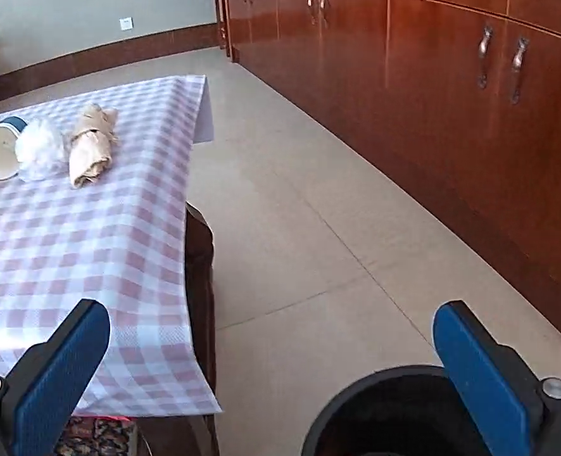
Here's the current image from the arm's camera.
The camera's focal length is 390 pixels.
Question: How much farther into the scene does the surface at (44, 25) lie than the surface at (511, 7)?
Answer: Depth difference is 152 cm.

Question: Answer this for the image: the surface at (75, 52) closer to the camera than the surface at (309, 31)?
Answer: no

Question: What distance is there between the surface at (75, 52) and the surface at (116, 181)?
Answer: Approximately 260 cm.

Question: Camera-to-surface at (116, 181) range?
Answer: Approximately 36 cm.

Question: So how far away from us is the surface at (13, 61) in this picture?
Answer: Approximately 212 cm.

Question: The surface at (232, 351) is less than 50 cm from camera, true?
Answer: no

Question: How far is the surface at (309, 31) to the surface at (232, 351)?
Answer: That's roughly 113 cm.

